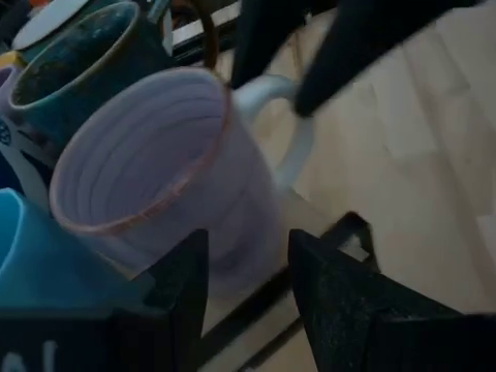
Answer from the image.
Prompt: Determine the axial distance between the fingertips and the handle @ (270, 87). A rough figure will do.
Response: That'd be 2 inches.

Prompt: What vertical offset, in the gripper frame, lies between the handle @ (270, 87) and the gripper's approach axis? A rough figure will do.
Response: Nudge it 2 inches up.

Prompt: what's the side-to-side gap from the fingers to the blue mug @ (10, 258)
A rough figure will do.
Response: Something like 4 inches left.

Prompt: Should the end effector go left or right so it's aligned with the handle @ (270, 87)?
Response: Pretty sure it's right.

